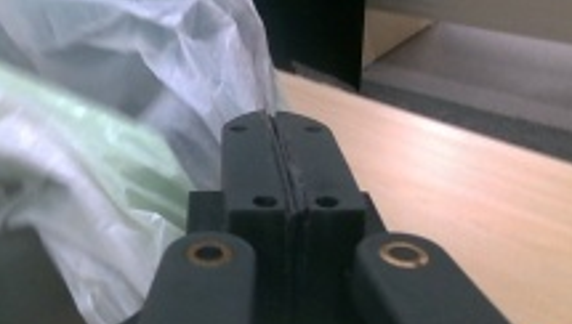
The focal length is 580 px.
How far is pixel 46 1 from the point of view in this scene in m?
0.162

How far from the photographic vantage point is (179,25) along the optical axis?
168 mm

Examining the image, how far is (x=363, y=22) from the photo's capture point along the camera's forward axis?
1595mm

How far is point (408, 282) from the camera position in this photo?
0.226 feet

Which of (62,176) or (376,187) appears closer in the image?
(62,176)

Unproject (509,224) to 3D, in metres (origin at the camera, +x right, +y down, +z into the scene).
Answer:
(0.170, 0.047, 0.469)

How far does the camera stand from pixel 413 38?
2285 millimetres

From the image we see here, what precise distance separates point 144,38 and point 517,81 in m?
1.950

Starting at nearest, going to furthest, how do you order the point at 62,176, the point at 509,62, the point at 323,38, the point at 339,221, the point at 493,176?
1. the point at 339,221
2. the point at 62,176
3. the point at 493,176
4. the point at 323,38
5. the point at 509,62

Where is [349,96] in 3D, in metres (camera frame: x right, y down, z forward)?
(0.070, -0.074, 0.656)

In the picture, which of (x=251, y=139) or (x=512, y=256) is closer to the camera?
(x=251, y=139)

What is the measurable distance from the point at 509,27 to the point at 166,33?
166.9cm

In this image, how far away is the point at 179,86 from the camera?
162 millimetres

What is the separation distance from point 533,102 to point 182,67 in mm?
1849

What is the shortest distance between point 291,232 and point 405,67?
2.101 meters

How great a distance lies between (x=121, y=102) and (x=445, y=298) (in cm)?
12.2

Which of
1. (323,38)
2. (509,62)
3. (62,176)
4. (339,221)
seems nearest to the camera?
(339,221)

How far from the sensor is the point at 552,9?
61.35 inches

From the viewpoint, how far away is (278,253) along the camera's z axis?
0.083 metres

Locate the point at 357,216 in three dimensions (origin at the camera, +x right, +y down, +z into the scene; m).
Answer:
(0.010, 0.007, 0.083)

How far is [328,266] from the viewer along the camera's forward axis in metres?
0.084

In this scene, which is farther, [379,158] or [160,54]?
[379,158]
